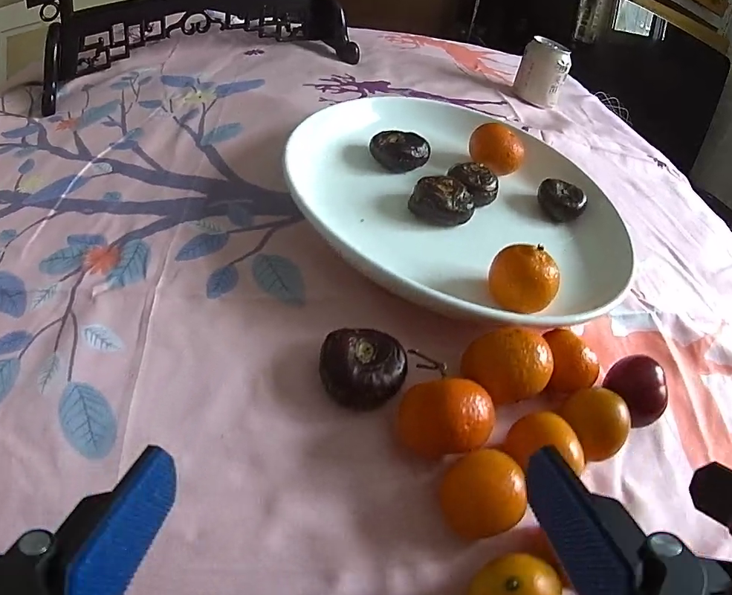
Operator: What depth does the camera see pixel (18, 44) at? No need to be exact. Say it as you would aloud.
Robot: eighty-nine centimetres
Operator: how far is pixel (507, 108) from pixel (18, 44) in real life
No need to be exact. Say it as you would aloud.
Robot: one hundred thirty-five centimetres
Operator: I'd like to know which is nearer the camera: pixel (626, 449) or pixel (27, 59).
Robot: pixel (626, 449)
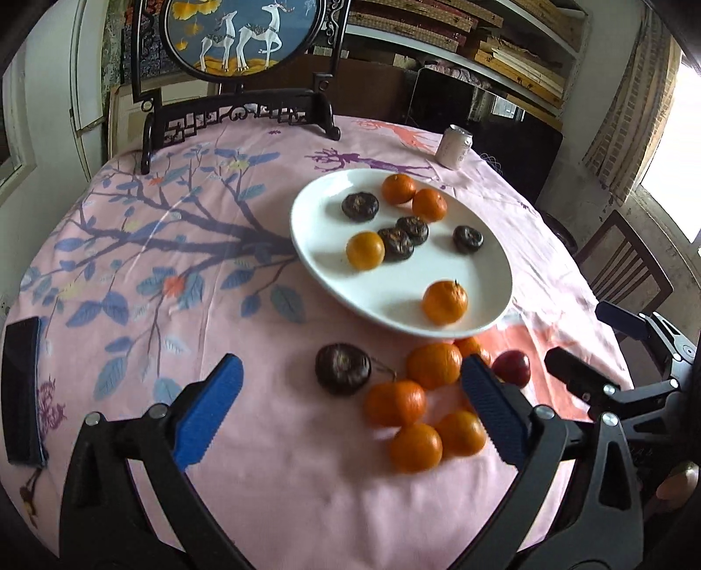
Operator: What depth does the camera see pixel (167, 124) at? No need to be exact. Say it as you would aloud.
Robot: thirty-four centimetres
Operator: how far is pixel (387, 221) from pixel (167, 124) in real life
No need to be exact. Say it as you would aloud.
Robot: forty-three centimetres
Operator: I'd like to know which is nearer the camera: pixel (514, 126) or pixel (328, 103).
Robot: pixel (328, 103)
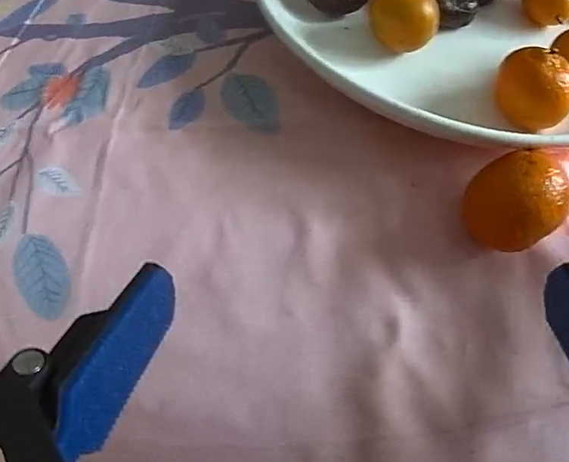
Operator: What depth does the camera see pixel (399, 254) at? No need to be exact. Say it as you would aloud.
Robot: eighteen centimetres
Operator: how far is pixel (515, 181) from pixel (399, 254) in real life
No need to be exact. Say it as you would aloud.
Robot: five centimetres
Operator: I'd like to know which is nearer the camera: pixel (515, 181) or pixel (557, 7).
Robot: pixel (515, 181)
